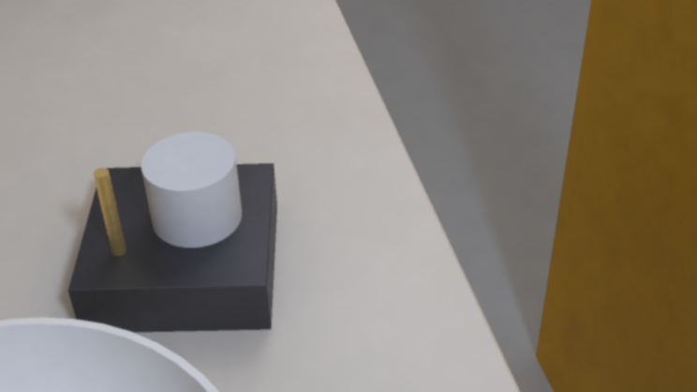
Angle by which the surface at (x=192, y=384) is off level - 89°
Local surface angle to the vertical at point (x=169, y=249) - 89°
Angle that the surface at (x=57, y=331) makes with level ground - 89°
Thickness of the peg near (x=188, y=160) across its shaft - 2 inches
